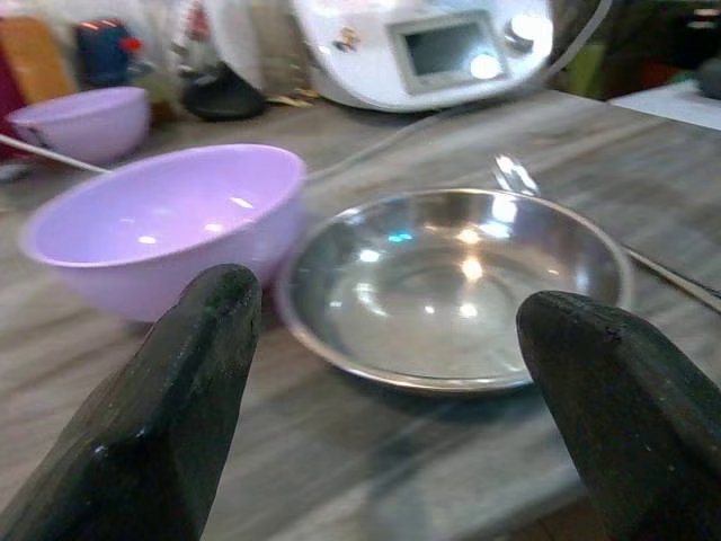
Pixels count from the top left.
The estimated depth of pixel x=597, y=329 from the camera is 73 millimetres.
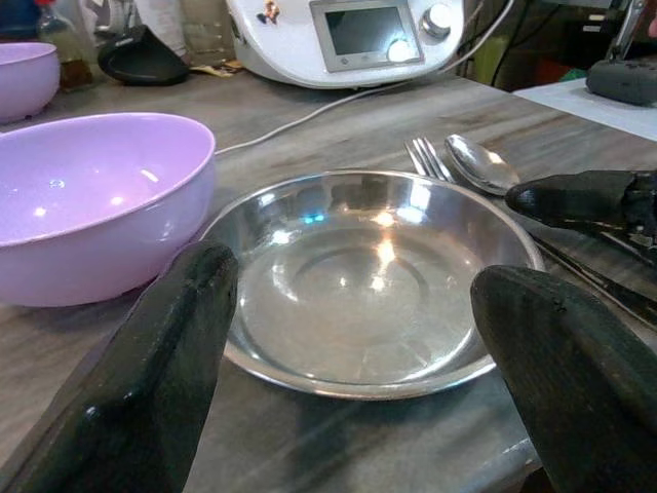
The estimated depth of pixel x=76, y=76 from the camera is 496 millimetres.
